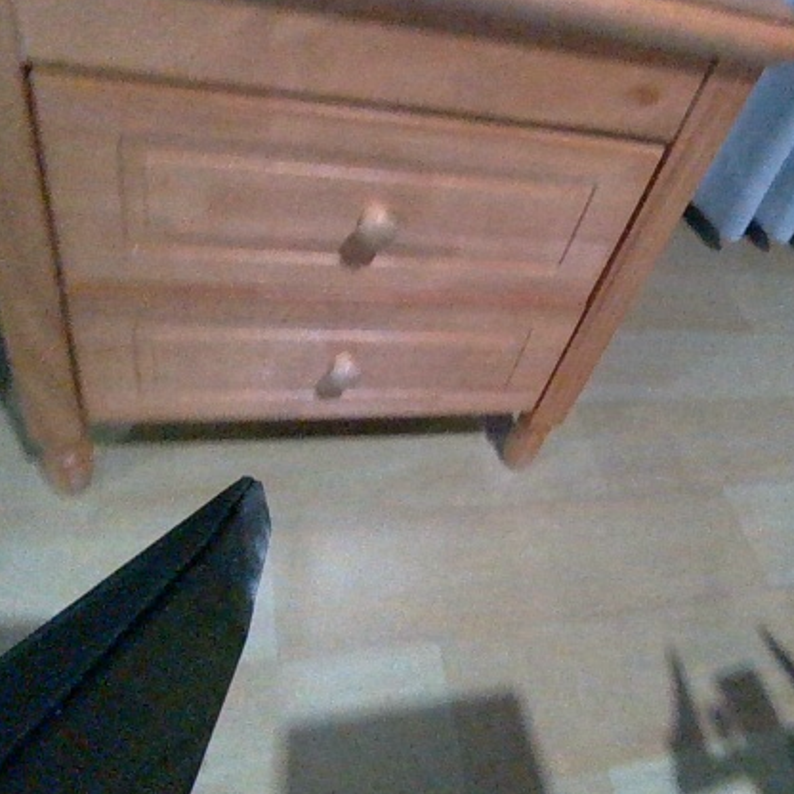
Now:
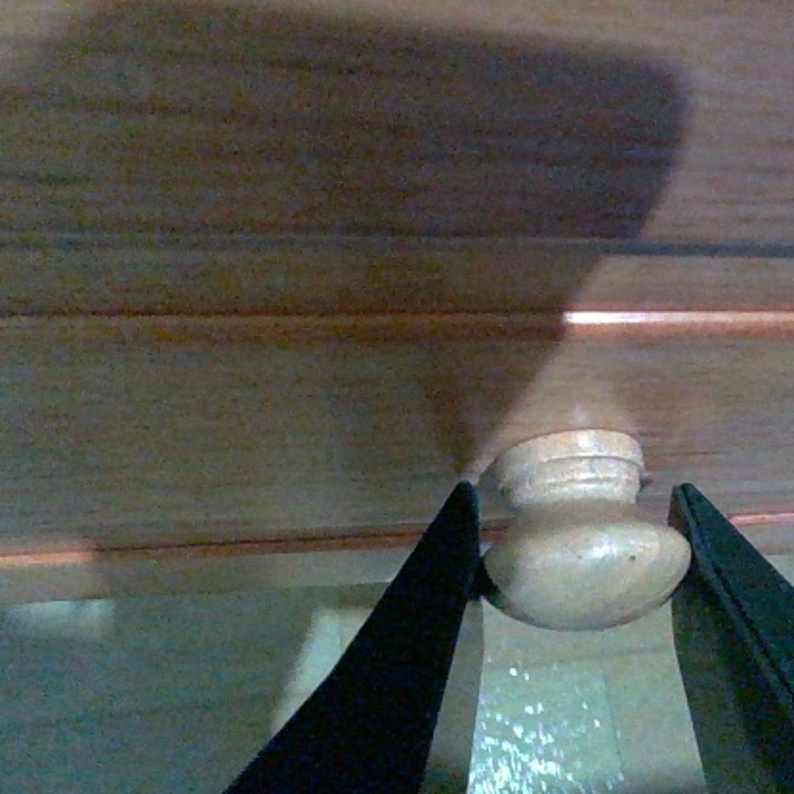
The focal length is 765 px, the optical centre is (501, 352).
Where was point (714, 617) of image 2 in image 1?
on the gripper
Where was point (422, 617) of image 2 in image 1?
on the gripper
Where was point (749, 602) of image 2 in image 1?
on the gripper
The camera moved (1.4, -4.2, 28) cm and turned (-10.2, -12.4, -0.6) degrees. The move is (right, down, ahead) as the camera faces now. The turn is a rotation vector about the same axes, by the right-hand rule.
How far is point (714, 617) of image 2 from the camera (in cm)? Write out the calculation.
In image 1: it moves with the camera, so can't triangulate
Depth by eye ≈ 7.7 cm
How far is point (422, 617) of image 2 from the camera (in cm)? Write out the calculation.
In image 1: it moves with the camera, so can't triangulate
Depth by eye ≈ 7.1 cm
